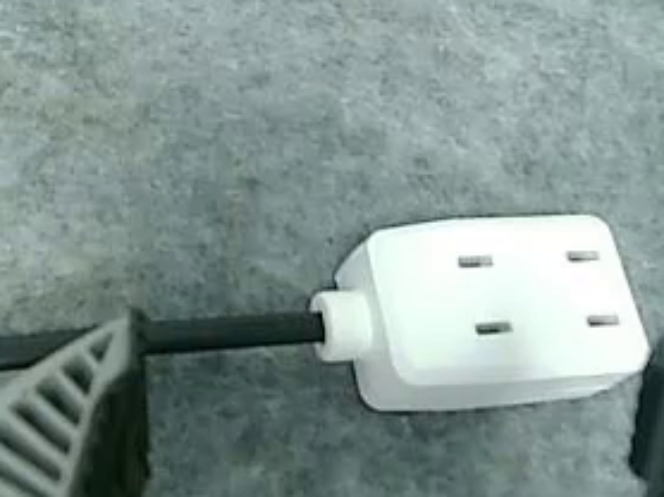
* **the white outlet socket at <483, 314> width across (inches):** 1.3
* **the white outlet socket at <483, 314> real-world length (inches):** 2.2
